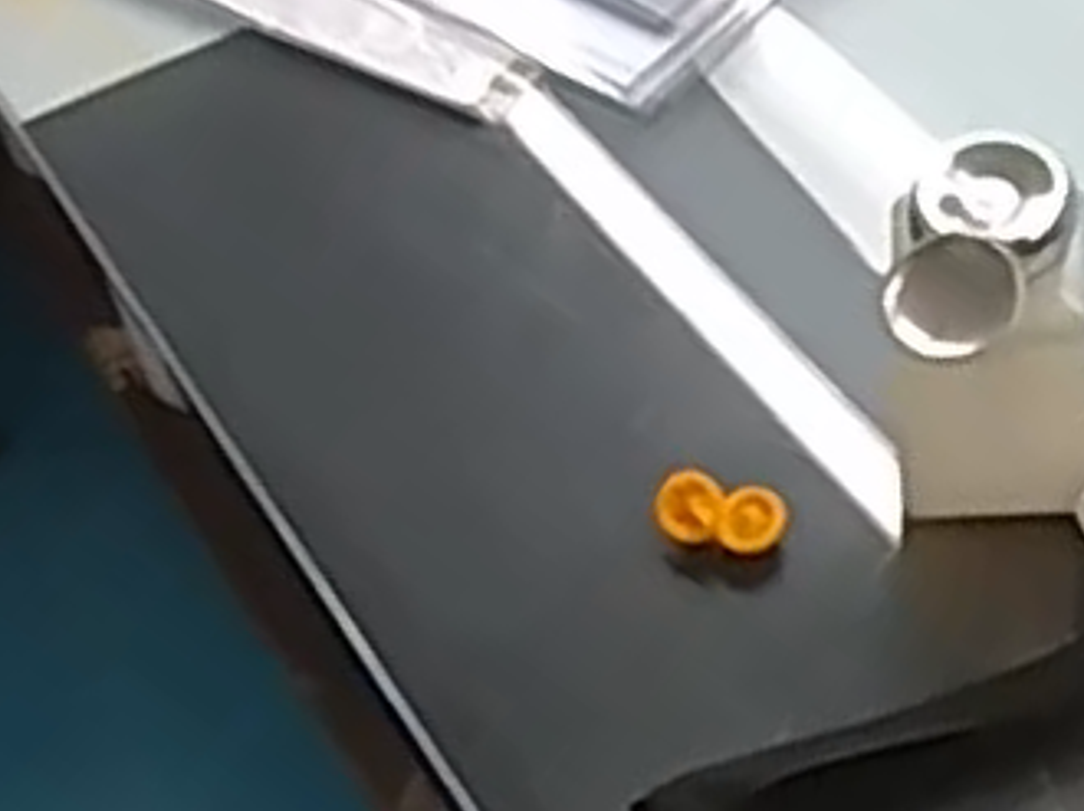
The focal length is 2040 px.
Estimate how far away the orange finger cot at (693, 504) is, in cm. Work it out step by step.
Endpoints: (690, 468), (690, 551)
True size: about 2.4 cm
Size in pixels = 551 - 468 = 83 px
Depth = focal length * true size / size in pixels = 2040 * 2.4 / 83 = 59.0 cm
